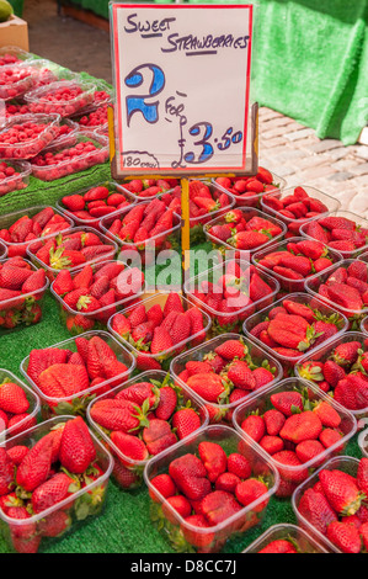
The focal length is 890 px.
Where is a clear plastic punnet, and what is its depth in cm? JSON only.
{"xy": [227, 526], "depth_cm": 88.2}
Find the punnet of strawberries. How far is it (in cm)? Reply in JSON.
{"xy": [209, 489], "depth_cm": 92.1}
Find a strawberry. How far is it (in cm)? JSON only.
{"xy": [76, 446], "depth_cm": 91.8}
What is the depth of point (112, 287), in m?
1.195
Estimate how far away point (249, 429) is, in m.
0.978
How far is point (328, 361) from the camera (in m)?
1.063
